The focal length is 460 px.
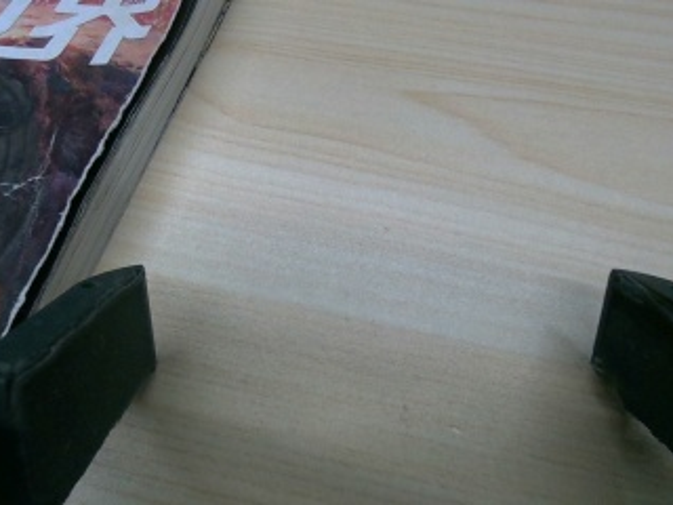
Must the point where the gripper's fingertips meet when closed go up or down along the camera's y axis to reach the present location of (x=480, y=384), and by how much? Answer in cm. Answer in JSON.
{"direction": "down", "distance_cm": 2.0}

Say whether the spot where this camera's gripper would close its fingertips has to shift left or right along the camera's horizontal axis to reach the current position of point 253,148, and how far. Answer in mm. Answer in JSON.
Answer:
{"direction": "left", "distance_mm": 29}

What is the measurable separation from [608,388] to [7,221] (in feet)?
0.461

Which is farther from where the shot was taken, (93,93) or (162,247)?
(93,93)

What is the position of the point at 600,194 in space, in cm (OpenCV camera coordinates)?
(6.4, -1.4, 11.2)

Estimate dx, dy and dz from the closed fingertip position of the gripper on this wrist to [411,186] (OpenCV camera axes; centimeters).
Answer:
(1.1, -2.3, 0.1)

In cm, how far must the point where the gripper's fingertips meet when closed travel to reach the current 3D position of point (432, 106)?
5.2

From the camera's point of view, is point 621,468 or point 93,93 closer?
point 621,468

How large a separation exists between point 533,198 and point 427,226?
27mm

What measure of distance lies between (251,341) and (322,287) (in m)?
0.019

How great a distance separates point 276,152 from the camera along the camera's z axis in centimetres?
11.9

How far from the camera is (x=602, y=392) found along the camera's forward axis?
0.306ft

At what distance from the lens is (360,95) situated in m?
0.128

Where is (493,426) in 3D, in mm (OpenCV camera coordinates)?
(31, 34, 90)

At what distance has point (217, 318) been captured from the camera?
99 millimetres

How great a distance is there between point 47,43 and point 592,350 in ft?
0.566

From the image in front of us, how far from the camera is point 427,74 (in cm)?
13.2

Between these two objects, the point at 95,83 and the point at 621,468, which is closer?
the point at 621,468

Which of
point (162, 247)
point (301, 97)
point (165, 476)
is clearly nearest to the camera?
point (165, 476)

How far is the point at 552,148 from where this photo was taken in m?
0.119

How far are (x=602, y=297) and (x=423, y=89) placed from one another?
0.071 m

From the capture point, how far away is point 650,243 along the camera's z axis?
4.16 inches

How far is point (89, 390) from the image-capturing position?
2.54 inches

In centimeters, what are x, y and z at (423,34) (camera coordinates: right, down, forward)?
(2.7, -6.7, 14.0)

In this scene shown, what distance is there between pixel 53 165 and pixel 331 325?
8.4 cm

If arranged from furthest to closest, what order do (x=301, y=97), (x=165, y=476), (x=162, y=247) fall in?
(x=301, y=97), (x=162, y=247), (x=165, y=476)

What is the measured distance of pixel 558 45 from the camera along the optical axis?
0.451 feet
